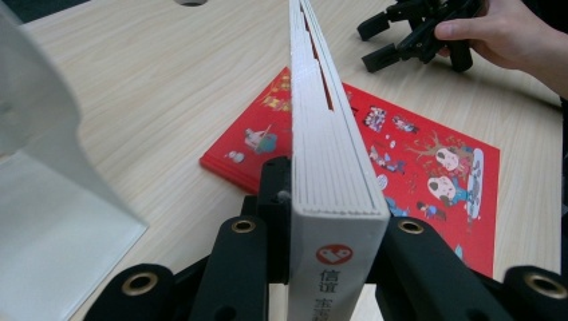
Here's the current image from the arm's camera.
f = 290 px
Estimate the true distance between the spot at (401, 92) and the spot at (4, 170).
393 mm.
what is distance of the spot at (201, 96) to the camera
306 mm.
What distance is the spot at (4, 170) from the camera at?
228 mm.
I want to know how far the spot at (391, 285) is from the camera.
69 mm.
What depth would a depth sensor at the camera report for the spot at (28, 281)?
186 mm.
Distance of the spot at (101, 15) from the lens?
375 mm.
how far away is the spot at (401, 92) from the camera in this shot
351 mm.
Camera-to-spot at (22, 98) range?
145 mm.
